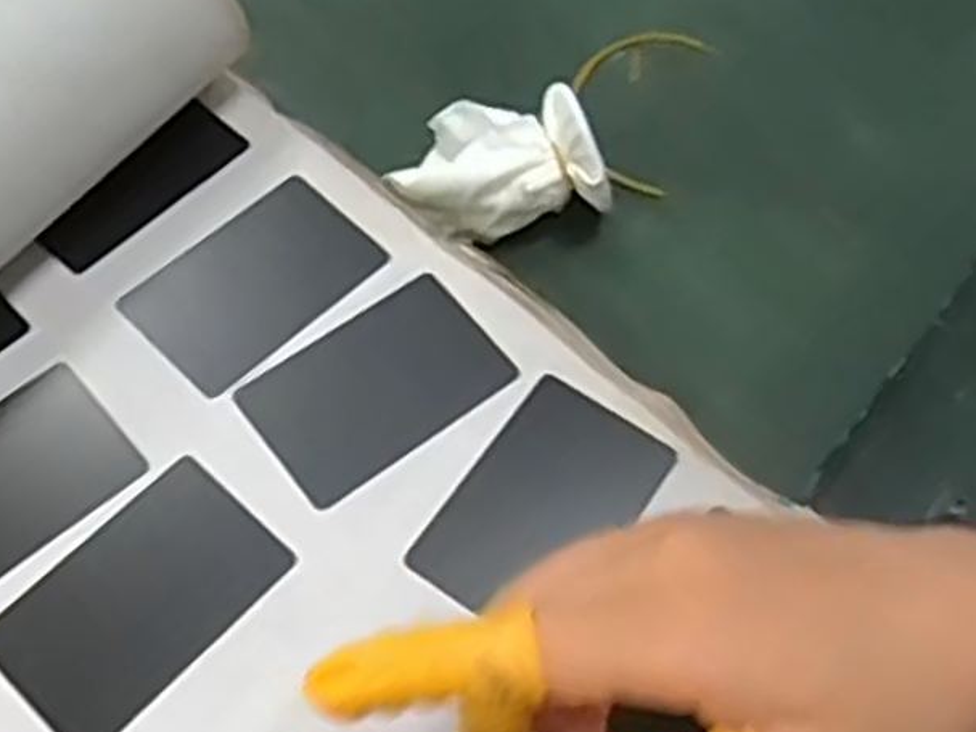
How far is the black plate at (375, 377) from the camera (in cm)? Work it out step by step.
Edge pixels: (276, 454), (472, 319)
Physical size ≈ 8.2 cm
Size in pixels = √((472 - 276)² + (454 - 319)²) = 238 px
Focal length ≈ 1180 px
Distance from the camera = focal length · physical size / size in pixels = 1180 · 8.2 / 238 = 40.7 cm
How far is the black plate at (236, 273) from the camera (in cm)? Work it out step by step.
Edge pixels: (161, 352), (338, 210)
Physical size ≈ 8.2 cm
Size in pixels = √((338 - 161)² + (352 - 210)²) = 227 px
Distance from the camera = focal length · physical size / size in pixels = 1180 · 8.2 / 227 = 42.6 cm
